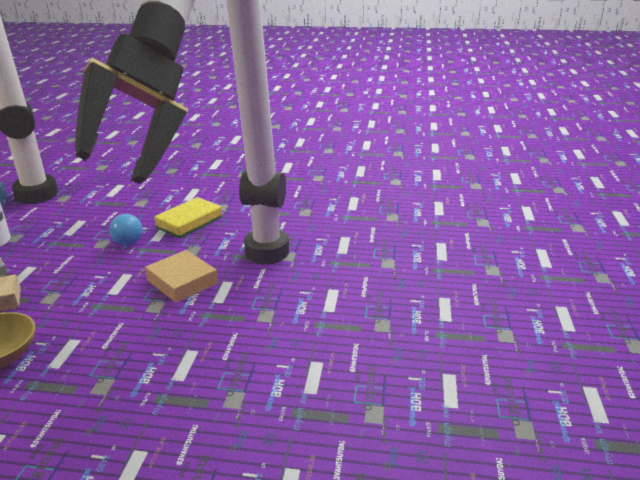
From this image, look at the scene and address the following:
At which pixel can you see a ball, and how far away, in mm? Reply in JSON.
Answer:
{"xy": [125, 229], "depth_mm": 1030}

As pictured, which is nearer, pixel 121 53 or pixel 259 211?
pixel 121 53

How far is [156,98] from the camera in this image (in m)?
0.532

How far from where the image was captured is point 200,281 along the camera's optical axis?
3.032ft

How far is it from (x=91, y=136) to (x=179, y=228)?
596 millimetres

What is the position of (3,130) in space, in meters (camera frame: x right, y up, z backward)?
(-0.615, 0.213, -1.138)

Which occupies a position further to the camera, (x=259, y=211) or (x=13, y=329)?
(x=259, y=211)

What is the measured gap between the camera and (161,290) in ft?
3.056

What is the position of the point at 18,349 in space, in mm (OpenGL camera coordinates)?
(-392, -142, -761)

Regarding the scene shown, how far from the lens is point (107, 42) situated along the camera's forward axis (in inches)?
107.81

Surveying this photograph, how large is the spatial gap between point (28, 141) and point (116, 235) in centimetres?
33.1

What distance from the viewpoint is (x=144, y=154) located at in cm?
51.6

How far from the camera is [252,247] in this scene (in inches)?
38.95

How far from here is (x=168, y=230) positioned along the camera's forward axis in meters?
1.095

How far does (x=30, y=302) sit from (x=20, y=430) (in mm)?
277

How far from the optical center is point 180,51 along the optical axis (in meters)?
2.543

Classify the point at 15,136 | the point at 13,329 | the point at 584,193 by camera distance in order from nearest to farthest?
the point at 13,329, the point at 15,136, the point at 584,193

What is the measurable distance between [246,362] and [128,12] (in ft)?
9.572
